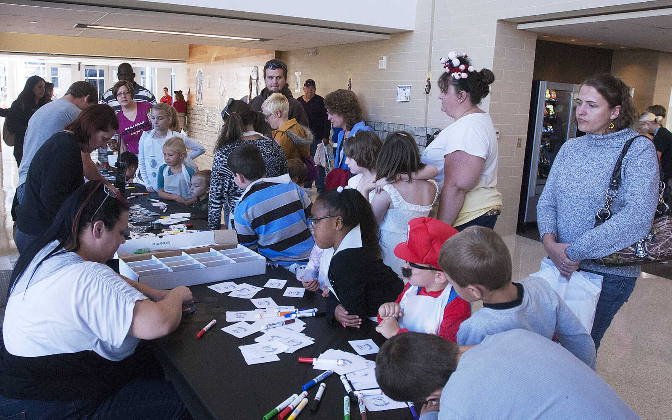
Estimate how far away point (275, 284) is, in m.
2.56
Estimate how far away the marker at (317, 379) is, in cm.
165.7
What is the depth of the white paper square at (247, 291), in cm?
243.8
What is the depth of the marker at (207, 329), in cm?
202.7
